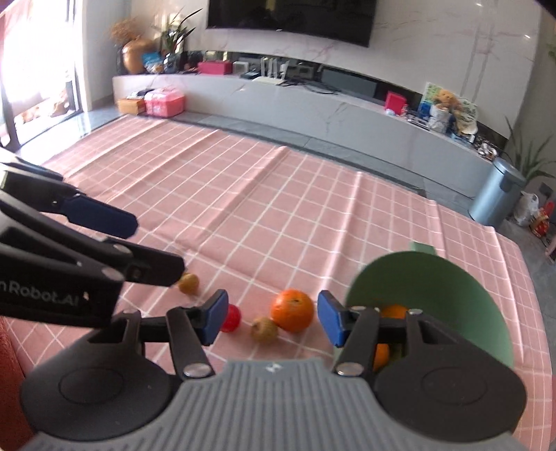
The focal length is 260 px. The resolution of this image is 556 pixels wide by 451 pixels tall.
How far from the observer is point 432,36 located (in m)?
1.064

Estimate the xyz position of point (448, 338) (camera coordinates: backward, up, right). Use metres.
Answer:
(-0.065, -0.034, 0.056)

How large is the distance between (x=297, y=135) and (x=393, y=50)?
91.9 centimetres

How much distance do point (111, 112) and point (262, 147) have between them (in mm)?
2237

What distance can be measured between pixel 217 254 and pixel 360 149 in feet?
4.974

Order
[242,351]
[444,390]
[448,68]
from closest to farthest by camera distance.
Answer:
[444,390] → [242,351] → [448,68]

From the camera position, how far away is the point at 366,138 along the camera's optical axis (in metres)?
1.500

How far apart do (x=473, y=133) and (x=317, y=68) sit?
1.184 m

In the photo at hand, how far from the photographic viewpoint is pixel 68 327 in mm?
206

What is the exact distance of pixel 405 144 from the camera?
4.638 ft

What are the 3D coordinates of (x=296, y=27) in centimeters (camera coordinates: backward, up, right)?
(-132.6, 137.9, 14.6)

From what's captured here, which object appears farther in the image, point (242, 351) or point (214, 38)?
point (214, 38)

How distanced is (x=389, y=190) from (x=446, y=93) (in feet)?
4.741

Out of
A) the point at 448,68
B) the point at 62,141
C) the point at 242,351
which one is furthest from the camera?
the point at 62,141

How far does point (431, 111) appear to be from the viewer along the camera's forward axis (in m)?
1.339

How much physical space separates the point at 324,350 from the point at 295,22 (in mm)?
1863

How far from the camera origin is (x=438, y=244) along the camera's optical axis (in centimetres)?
37.2

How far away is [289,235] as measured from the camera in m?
0.351

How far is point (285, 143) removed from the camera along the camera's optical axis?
1543 mm

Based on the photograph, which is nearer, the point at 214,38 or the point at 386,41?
the point at 386,41

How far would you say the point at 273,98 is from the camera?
156.6 centimetres

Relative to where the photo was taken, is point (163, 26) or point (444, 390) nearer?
point (444, 390)

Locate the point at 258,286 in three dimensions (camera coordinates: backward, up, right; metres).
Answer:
(-0.286, -0.058, -0.018)
